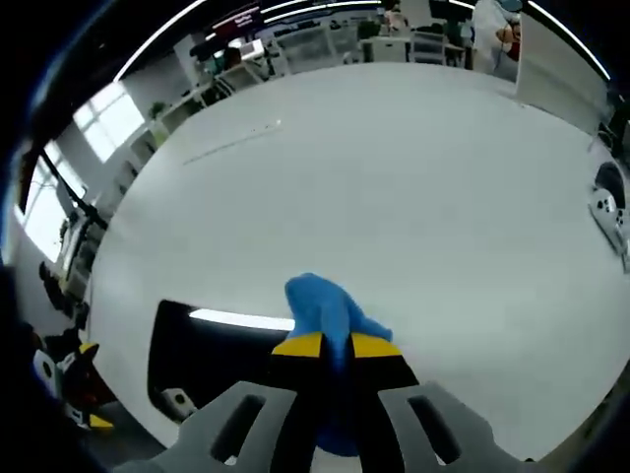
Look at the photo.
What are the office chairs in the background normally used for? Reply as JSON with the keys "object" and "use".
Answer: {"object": "office chair", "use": "sitting at a desk or table"}
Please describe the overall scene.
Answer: A wide-angle view shows a gripper working over a big white tabletop in what looks like an office. Something soft is held between its jaws, and a dark glossy panel lies close by. Desks, chairs and bright windows can be seen around the edges of the room.
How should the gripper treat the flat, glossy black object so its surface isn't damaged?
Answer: Lift it gently by its edges and avoid dragging or pressing hard on the shiny surface.
how far away is the blue cloth located at (320, 305) from the camera in this shot
Answer in a sentence.
Answer: The picture puts the blue cloth located at (320, 305) at a depth of 11.5 cm.
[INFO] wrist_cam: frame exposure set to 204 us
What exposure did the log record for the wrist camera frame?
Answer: The log recorded an exposure of 204 us.
